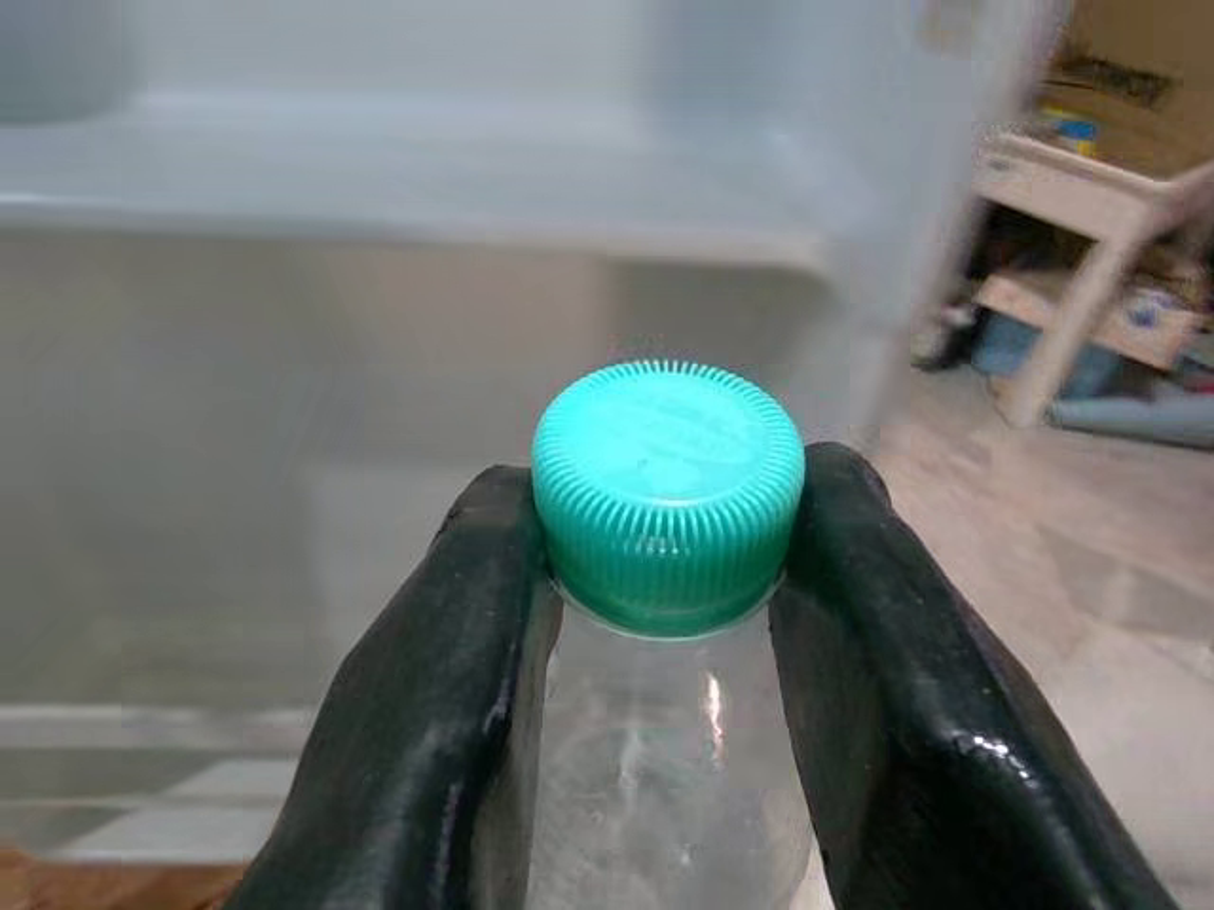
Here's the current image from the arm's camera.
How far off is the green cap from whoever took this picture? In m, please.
0.082

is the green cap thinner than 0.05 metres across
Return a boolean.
True

